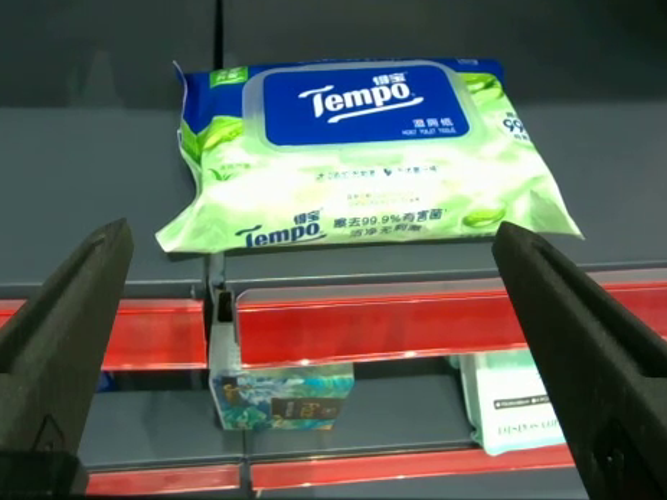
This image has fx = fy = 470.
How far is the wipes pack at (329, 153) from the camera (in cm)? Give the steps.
Real span ≈ 16.6 cm
Edge pixels: (187, 160), (532, 144)
Span in the image = sqrt((532 - 187)^2 + (160 - 144)^2) = 345 px
Depth = focal length * real span / span in the image = 470 * 16.6 / 345 = 22.6 cm
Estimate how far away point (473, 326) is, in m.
0.243
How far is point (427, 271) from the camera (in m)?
0.236
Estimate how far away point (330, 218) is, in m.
0.223
